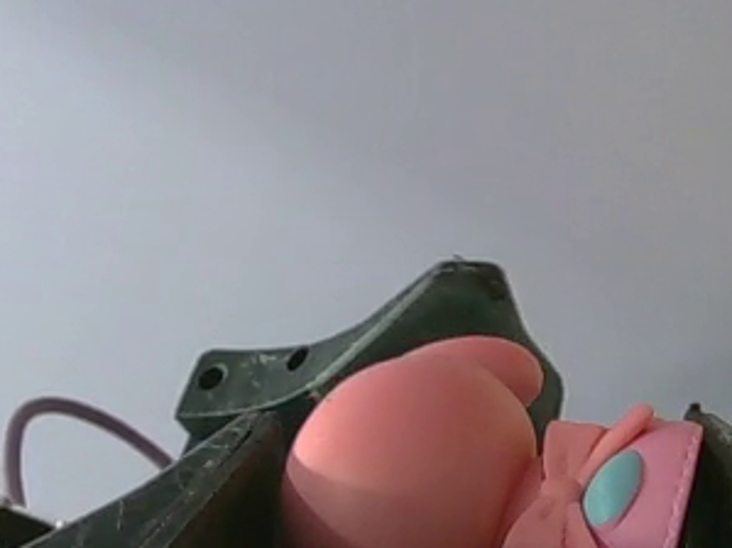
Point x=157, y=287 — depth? about 29.8 in
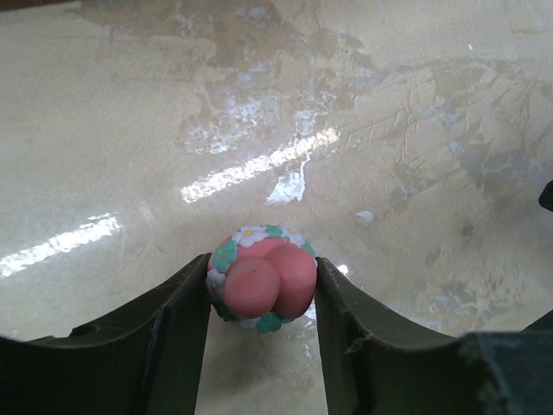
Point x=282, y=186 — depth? about 7.3 in
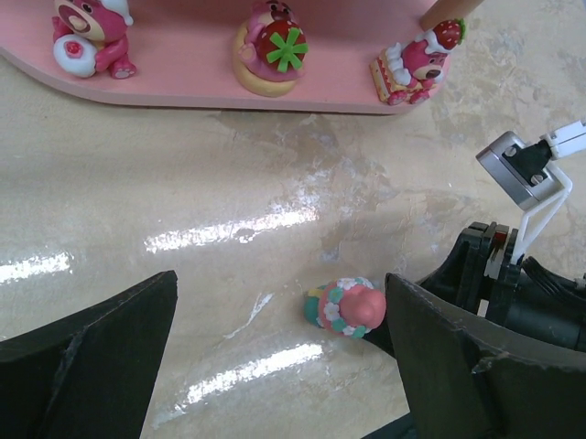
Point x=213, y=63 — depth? about 10.1 in
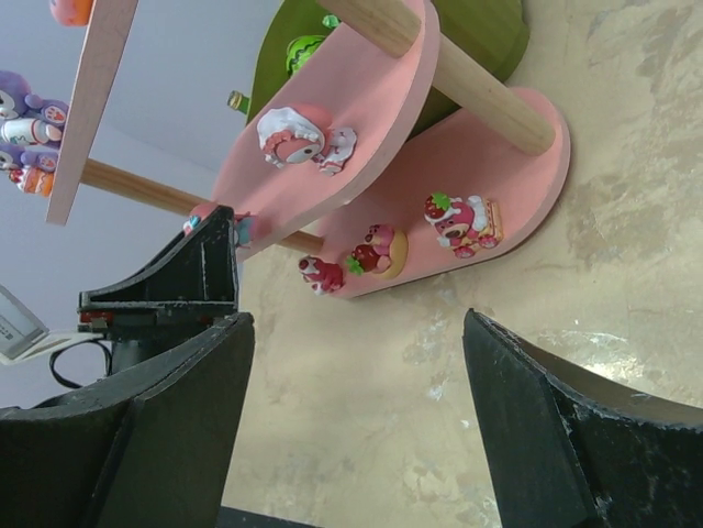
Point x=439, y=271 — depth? about 17.8 in
